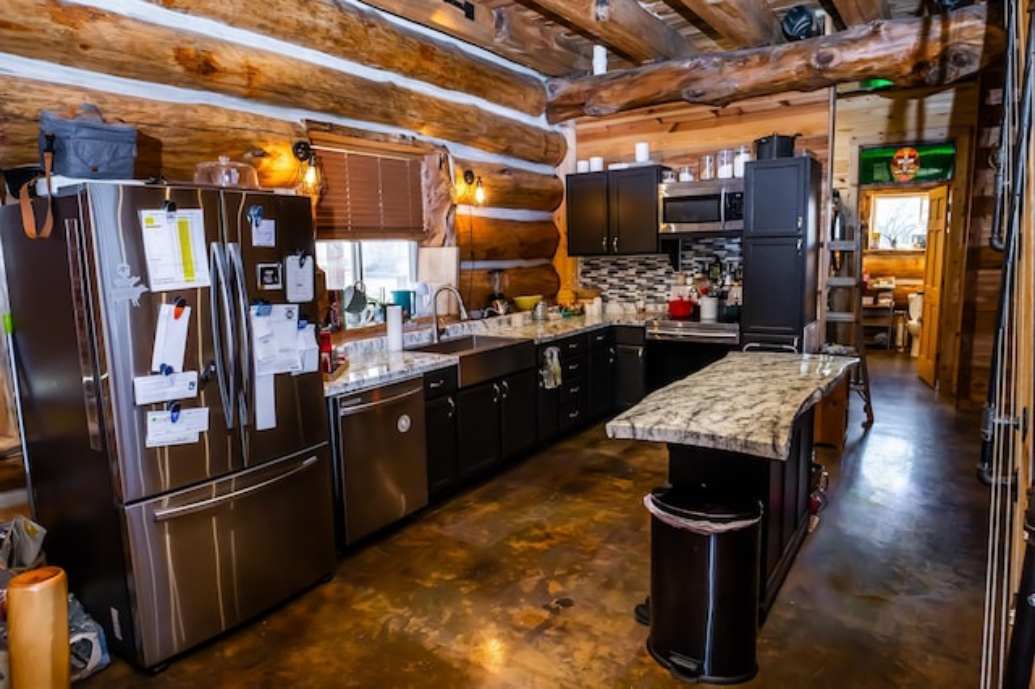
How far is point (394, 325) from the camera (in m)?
4.254
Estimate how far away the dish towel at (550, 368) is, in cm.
490.6
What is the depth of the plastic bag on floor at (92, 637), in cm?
251.0
